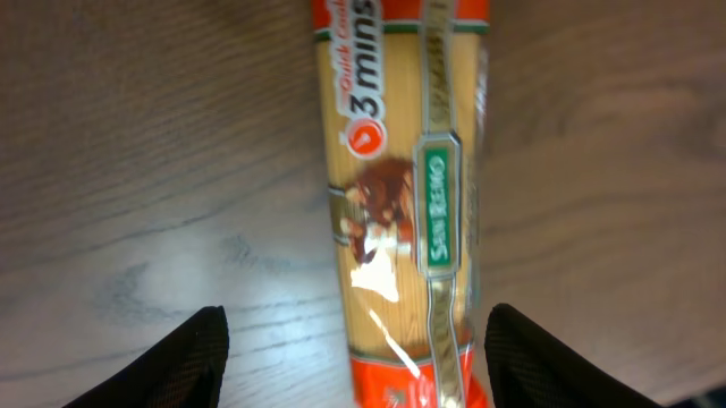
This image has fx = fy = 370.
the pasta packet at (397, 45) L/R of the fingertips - right
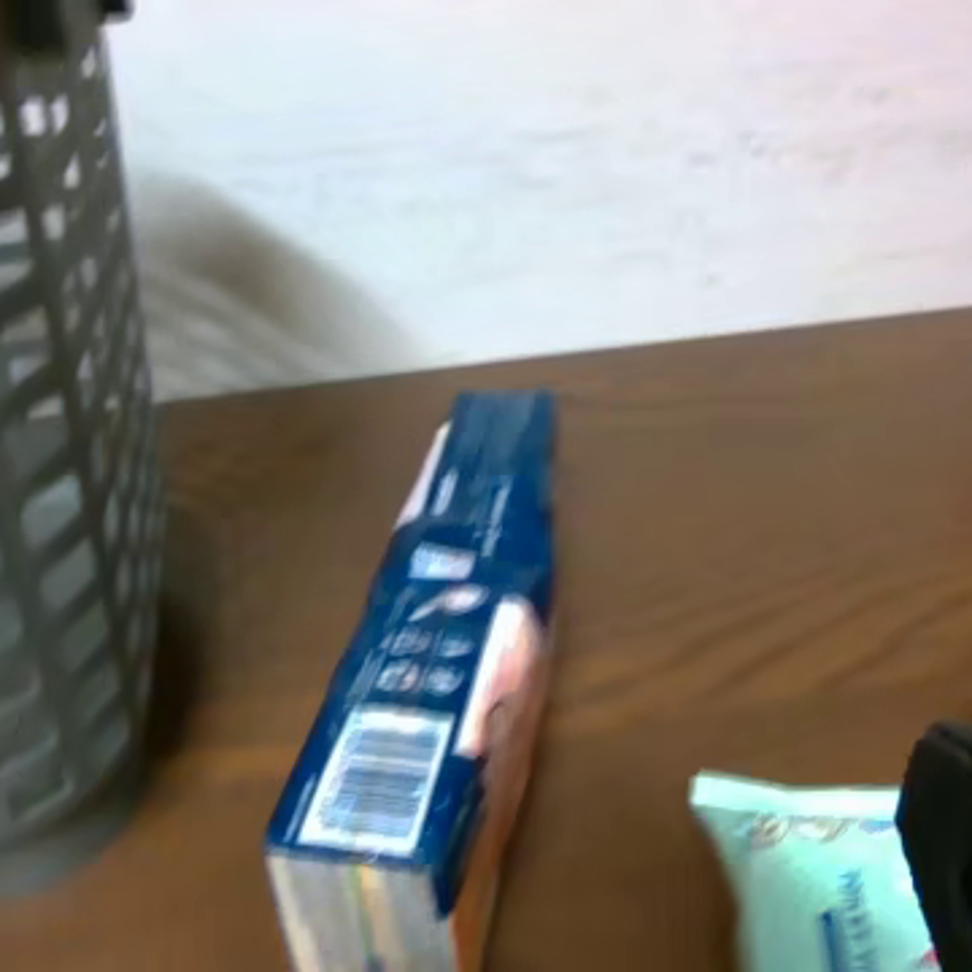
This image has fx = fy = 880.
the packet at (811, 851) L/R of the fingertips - right
